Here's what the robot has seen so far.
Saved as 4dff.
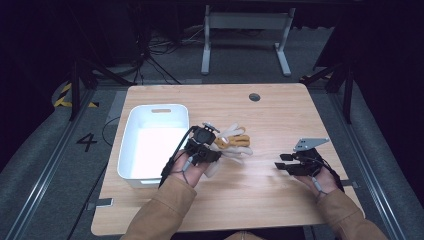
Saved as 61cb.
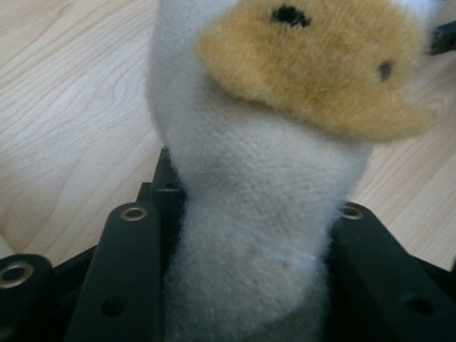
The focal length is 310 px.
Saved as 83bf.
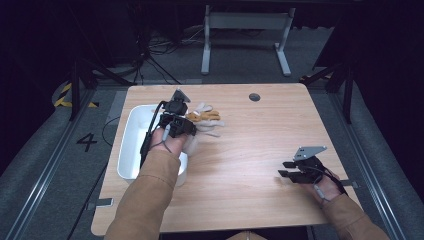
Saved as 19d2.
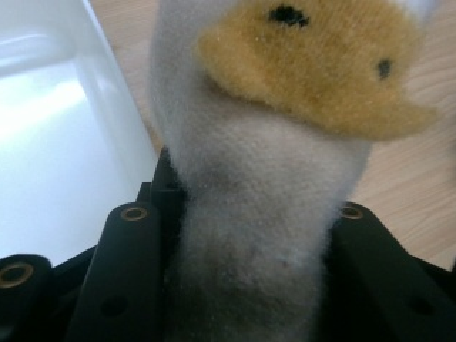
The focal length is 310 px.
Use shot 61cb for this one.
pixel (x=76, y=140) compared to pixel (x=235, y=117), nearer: pixel (x=235, y=117)
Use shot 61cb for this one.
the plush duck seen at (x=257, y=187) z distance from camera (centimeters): 6.3
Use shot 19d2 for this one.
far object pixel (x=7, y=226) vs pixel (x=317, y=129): pixel (x=7, y=226)
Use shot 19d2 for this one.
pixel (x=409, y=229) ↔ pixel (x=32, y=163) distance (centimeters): 33.5
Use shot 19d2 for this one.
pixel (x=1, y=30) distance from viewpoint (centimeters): 21.8
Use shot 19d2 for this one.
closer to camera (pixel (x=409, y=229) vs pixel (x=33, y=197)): pixel (x=33, y=197)
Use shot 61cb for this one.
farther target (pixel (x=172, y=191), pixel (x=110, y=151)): pixel (x=110, y=151)
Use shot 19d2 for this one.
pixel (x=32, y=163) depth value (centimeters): 21.4
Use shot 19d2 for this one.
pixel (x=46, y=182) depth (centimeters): 21.6
